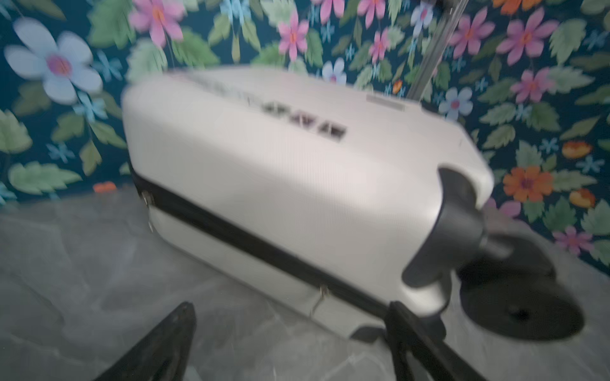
Q: As seen from the wrist camera, should the wheel at column 524, row 307 be pushed left or right so that it lines up with the gripper?
A: left
Q: Would driving the gripper straight ahead miss the suitcase at column 306, row 181 by a margin greater than 1 cm? True or false?
A: true
